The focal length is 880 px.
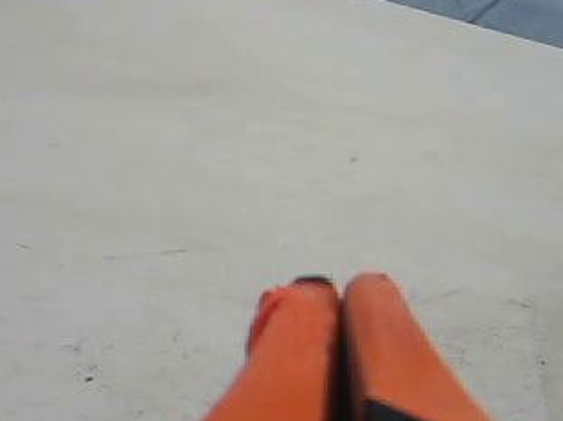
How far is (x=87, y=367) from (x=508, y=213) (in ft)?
0.828

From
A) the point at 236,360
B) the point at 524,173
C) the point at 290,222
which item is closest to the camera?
the point at 236,360

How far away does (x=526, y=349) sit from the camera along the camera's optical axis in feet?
1.330

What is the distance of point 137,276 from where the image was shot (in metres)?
0.382

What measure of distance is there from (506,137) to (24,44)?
11.68 inches

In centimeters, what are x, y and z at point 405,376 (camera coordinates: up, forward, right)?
(-1.7, 9.1, 1.2)

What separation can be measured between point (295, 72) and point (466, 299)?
20.0 centimetres

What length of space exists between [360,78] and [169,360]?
10.90 inches

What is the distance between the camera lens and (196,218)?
0.420m

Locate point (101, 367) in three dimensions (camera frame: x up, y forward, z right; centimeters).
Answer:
(-5.7, 34.1, -6.6)

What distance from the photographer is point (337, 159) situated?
0.489 meters

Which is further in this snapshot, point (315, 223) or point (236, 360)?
point (315, 223)

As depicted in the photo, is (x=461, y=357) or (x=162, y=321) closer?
(x=162, y=321)

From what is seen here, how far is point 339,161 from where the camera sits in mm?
487

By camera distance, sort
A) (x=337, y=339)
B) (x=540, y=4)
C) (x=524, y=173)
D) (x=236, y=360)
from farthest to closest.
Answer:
1. (x=540, y=4)
2. (x=524, y=173)
3. (x=236, y=360)
4. (x=337, y=339)

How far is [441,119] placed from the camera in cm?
55.4

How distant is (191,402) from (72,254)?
0.087m

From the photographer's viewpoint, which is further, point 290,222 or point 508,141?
point 508,141

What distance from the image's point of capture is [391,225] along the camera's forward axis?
17.82 inches

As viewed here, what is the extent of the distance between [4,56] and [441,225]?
25.3 cm

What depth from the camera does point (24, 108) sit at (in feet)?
1.486

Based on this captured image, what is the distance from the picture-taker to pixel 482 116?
0.572 m

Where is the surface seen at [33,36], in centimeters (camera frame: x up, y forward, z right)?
(10.0, 51.0, -14.2)
